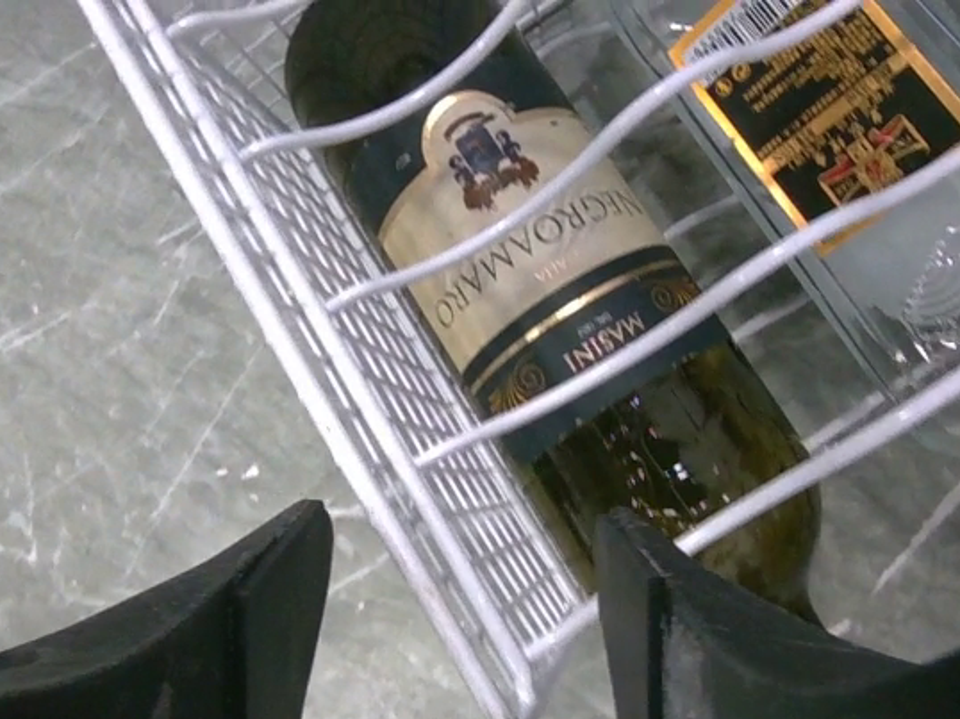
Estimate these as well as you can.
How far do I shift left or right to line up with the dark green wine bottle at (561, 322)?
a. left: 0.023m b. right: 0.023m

b

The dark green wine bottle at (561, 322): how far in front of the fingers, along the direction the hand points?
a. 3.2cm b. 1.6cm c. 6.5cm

c

